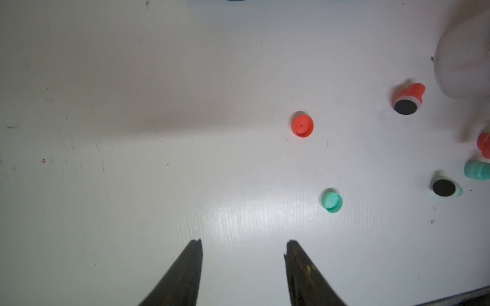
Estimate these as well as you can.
Prompt: Fingertips to the open red stamp near (408, 100): how far, in cm? No need to be exact.
Response: 26 cm

Prompt: need to line up on the loose red cap near (301, 125), how much each way
I need it in cm. No need to be exact.
Response: right by 7 cm, up by 2 cm

Prompt: how far in front of the tool tip is the loose red cap near (301, 125), along the approach
I need it in cm. No need to be exact.
Response: 14 cm

